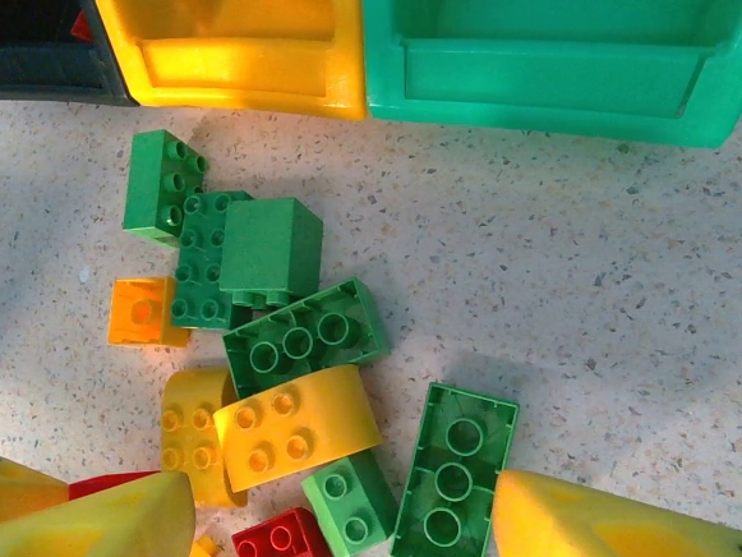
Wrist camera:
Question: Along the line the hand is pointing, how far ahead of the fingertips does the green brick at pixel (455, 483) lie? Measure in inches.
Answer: 2.6 in.

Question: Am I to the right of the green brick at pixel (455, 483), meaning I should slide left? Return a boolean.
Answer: False

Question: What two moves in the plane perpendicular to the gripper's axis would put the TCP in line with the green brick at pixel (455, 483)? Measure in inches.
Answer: Right by 1.6 in; down by 2.5 in.

